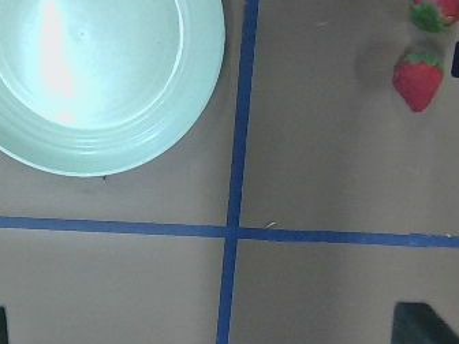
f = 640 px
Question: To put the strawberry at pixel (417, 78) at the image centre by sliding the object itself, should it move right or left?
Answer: left

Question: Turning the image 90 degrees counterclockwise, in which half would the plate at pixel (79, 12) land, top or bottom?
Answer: bottom

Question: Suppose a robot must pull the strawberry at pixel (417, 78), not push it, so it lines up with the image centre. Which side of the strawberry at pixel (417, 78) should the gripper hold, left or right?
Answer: left

